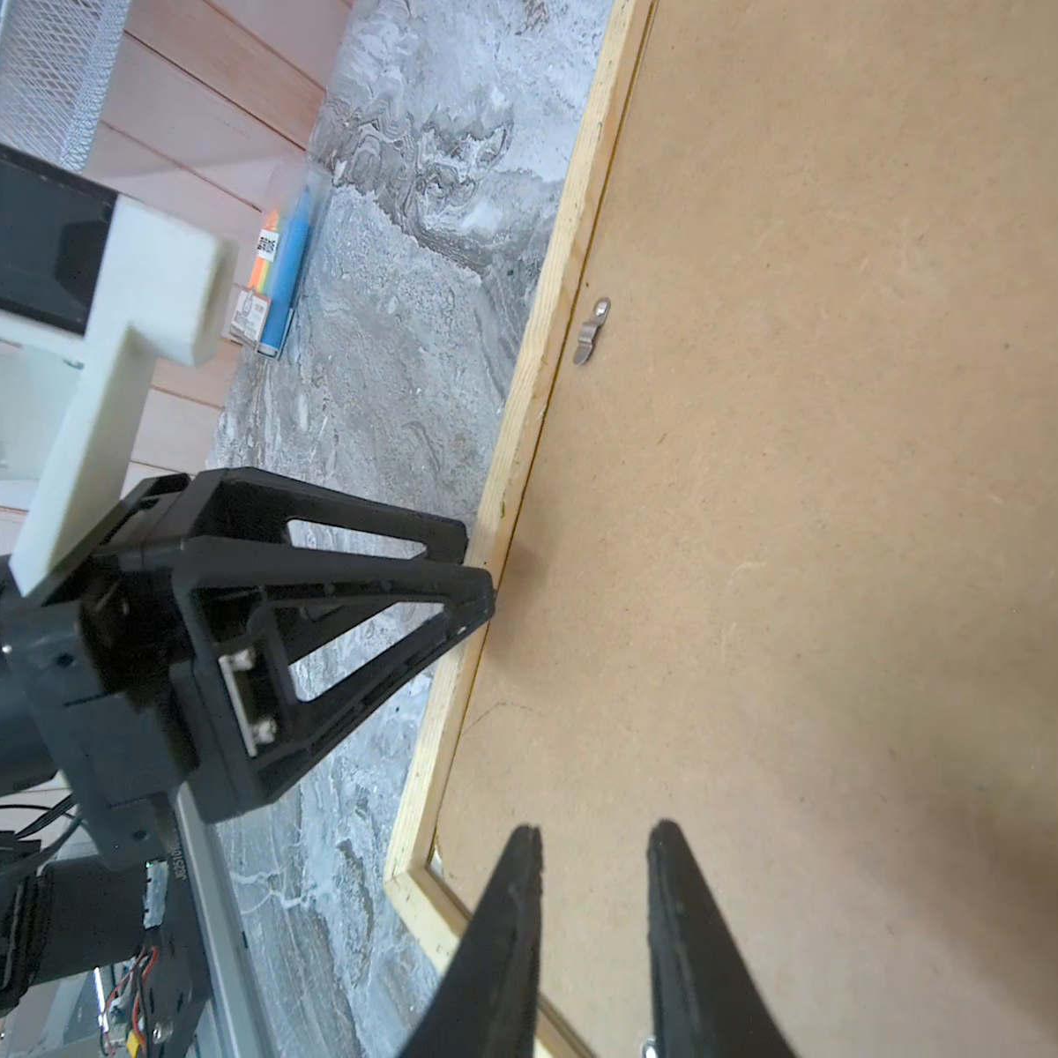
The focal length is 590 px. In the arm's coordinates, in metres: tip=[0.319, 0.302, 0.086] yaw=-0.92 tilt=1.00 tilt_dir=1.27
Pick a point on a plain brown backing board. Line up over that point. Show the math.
Plain brown backing board: at (988, 592)
Going straight down, the gripper lands at: (771, 806)
Gap right in the picture ≈ 0.051 m
Gap up in the picture ≈ 0.043 m
Picture right, in the arm's axes = (cos(yaw), sin(yaw)) = (cos(-0.92), sin(-0.92)) = (0.606, -0.796)
Picture up, in the arm's axes = (-sin(yaw), cos(yaw)) = (0.796, 0.606)
Move = gap right × picture right + gap up × picture up = 0.051 × (0.606, -0.796) + 0.043 × (0.796, 0.606) = (0.065, -0.015) m
Goal = tip + move = (0.319, 0.302) + (0.065, -0.015) = (0.384, 0.287) m
Distance to move = √(0.065² + (-0.015)²) = 0.067 m
Lined up already (within 0.02 m)? 0.067 ≥ 0.02, so no
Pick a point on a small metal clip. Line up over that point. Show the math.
Small metal clip: at (600, 314)
Going straight down, the gripper lands at: (771, 806)
Gap right in the picture ≈ -0.051 m
Gap up in the picture ≈ 0.151 m
Picture right, in the arm's axes = (cos(yaw), sin(yaw)) = (cos(-0.92), sin(-0.92)) = (0.606, -0.796)
Picture up, in the arm's axes = (-sin(yaw), cos(yaw)) = (0.796, 0.606)
Move = gap right × picture right + gap up × picture up = -0.051 × (0.606, -0.796) + 0.151 × (0.796, 0.606) = (0.089, 0.132) m
Goal = tip + move = (0.319, 0.302) + (0.089, 0.132) = (0.408, 0.434) m
Distance to move = √(0.089² + 0.132²) = 0.159 m
Lined up already (within 0.02 m)? 0.159 ≥ 0.02, so no
